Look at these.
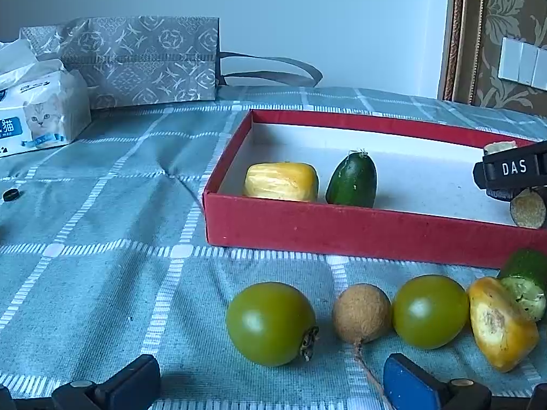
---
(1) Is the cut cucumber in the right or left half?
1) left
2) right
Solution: 2) right
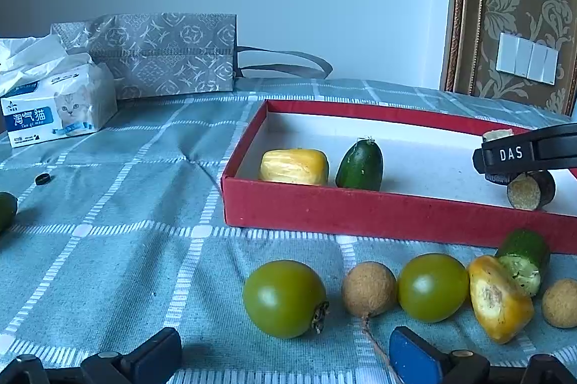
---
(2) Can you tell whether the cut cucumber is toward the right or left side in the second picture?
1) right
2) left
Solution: 1) right
